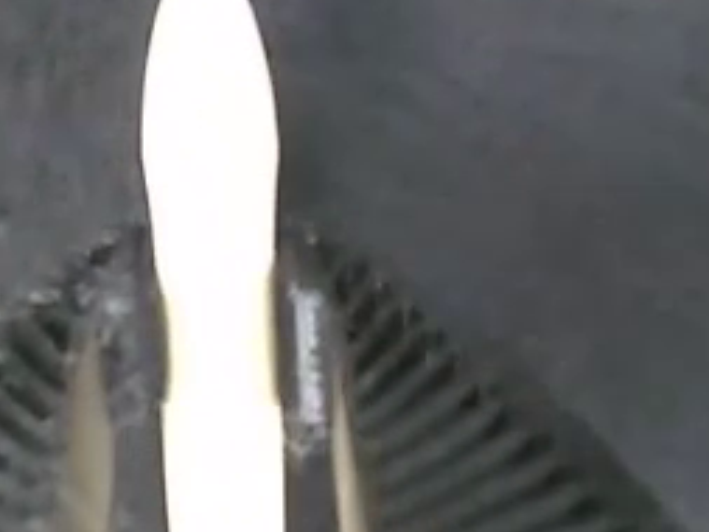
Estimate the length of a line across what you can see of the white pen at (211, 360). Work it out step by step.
Real size ≈ 1.1 cm
Opposite edges: (167, 361), (277, 359)
Size in the image = √((277 − 167)² + (361 − 359)²) = 110 px
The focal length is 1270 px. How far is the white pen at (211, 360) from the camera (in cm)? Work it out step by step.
Distance from the camera = focal length × real size ÷ size in the image = 1270 × 1.1 ÷ 110 = 12.7 cm
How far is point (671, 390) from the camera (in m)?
0.142
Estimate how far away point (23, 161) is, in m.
0.131
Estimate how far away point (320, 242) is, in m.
0.127
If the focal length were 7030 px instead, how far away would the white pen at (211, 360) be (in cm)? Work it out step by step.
Distance from the camera = focal length × real size ÷ size in the image = 7030 × 1.1 ÷ 110 = 70.3 cm
